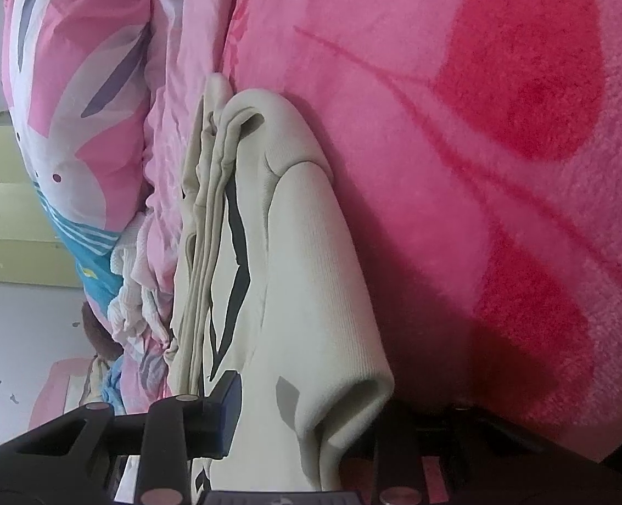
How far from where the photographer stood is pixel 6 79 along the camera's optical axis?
2.025ft

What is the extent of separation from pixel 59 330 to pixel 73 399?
2.155 feet

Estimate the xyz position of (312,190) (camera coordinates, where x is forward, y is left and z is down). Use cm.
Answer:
(13.0, -0.1, -2.0)

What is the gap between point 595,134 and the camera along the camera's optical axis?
67 millimetres

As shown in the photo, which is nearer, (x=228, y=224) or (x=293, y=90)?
(x=293, y=90)

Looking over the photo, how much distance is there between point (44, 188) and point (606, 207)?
3.058 ft

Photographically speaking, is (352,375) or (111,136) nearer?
(352,375)

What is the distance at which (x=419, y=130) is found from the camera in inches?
4.12

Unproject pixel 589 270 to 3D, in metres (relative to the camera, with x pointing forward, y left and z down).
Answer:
(0.073, -0.060, 0.003)

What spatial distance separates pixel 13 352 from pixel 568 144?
236.1 cm

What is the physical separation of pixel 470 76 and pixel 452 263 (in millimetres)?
47

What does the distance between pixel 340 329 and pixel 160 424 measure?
1.77 inches

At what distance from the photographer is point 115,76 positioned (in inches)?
24.45

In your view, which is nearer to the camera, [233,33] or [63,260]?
[233,33]

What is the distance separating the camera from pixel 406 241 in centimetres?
11.0

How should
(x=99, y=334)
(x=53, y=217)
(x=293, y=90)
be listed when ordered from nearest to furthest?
(x=293, y=90)
(x=53, y=217)
(x=99, y=334)

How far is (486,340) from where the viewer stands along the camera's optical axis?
9.2 cm

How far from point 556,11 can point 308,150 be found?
0.096 meters

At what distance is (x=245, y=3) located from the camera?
1.363ft

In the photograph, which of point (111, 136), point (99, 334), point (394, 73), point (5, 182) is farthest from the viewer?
point (5, 182)

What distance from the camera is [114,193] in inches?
31.43

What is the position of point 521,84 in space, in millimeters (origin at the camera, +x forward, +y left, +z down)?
(78, -47, -38)

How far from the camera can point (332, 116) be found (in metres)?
0.152
